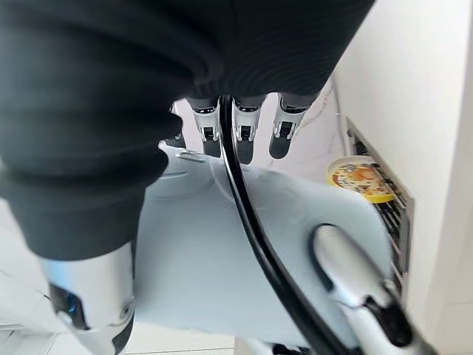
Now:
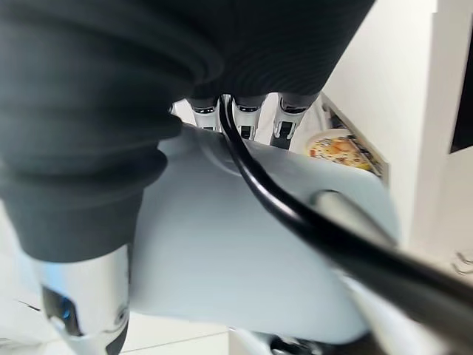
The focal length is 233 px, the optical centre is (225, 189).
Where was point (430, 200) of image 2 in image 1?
[453, 240]
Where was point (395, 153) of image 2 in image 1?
[419, 188]
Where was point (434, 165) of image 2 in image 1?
[460, 205]
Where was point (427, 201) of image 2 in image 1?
[450, 240]
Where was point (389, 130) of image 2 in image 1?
[415, 164]
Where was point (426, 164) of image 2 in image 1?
[450, 203]
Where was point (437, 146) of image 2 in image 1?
[463, 188]
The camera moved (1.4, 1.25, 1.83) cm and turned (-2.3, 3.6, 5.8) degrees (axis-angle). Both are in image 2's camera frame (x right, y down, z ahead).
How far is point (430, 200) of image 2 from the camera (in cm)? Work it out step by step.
In image 1: (453, 240)
Lens distortion: small
With the camera's turn undone = (453, 240) rotated by (2.3, -3.6, -5.8) degrees = (428, 207)
Shift in y = 207 - 200 = 7 px, too small to triangulate
Estimated depth ≈ 42.2 cm
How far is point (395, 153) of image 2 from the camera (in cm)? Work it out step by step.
In image 1: (419, 188)
Lens distortion: small
With the camera's turn undone = (419, 188) rotated by (2.3, -3.6, -5.8) degrees = (394, 161)
Shift in y = 161 - 153 = 8 px, too small to triangulate
Estimated depth ≈ 45.2 cm
